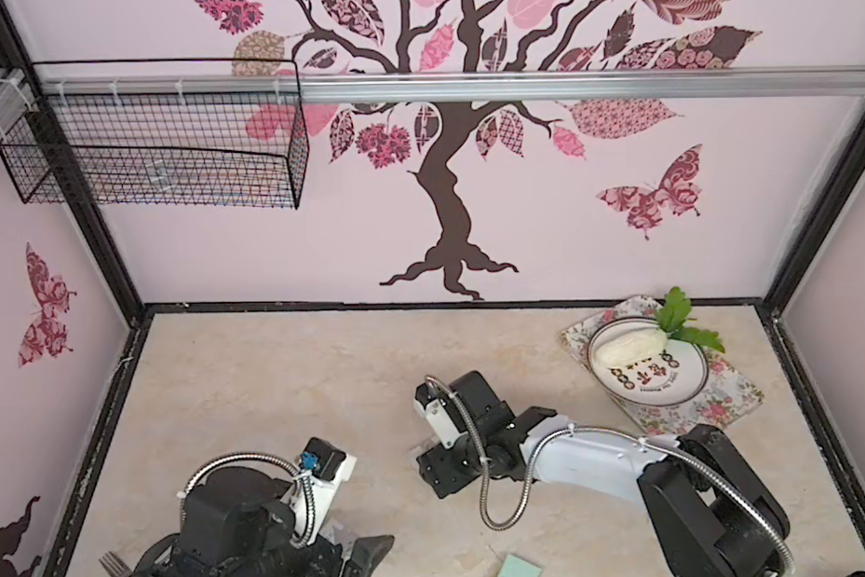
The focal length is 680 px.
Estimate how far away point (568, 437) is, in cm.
68.4
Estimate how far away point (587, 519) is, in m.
0.955
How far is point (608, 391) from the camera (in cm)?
108.4
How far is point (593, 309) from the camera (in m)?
1.235
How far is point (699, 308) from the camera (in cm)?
122.8
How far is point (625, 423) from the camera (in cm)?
107.0
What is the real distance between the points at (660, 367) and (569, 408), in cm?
17.6
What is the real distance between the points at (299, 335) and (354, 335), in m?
0.098
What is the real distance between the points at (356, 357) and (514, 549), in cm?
42.9
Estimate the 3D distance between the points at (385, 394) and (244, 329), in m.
0.297
